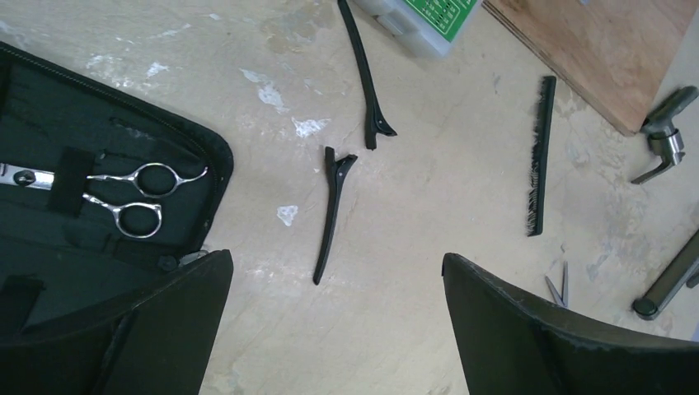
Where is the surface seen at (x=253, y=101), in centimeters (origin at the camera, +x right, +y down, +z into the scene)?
(-7.3, -7.1, 25.5)

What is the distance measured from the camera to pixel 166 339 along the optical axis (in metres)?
0.09

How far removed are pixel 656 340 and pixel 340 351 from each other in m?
0.30

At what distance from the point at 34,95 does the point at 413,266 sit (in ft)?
1.00

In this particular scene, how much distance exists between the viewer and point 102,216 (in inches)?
8.86

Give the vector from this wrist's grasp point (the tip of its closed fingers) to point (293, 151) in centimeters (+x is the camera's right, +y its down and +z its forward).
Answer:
(-3.9, -6.3, 12.6)

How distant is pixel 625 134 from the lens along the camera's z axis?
16.74 inches

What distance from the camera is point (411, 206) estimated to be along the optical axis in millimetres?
328

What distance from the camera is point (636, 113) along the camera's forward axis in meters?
0.41

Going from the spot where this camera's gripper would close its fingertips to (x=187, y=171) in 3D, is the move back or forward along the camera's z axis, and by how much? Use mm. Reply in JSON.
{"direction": "forward", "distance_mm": 89}

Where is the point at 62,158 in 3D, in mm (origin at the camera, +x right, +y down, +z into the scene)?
(-176, -25, 210)

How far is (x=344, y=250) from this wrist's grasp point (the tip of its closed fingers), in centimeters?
16.3

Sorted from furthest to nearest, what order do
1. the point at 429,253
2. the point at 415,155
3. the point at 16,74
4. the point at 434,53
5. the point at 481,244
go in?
the point at 481,244 → the point at 429,253 → the point at 415,155 → the point at 434,53 → the point at 16,74

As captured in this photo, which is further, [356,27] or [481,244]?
[481,244]

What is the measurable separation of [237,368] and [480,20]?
1.207 feet

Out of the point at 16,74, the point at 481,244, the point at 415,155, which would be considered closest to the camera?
the point at 16,74

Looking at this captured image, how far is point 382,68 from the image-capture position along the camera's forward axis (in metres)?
0.29

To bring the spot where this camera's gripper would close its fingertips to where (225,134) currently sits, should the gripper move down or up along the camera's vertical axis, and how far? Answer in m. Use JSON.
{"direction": "up", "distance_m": 0.071}

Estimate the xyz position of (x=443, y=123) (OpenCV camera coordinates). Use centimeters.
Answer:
(8.1, -7.0, 32.3)

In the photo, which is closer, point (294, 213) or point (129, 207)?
point (129, 207)

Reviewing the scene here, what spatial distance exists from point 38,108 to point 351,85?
0.656 feet

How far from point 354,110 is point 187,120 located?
0.407 feet

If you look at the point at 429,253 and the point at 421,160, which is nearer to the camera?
the point at 421,160

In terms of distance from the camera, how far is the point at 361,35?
10.87 inches

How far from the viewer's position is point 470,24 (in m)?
0.31

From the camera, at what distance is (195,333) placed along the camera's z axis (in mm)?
112

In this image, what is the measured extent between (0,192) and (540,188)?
17.64 inches
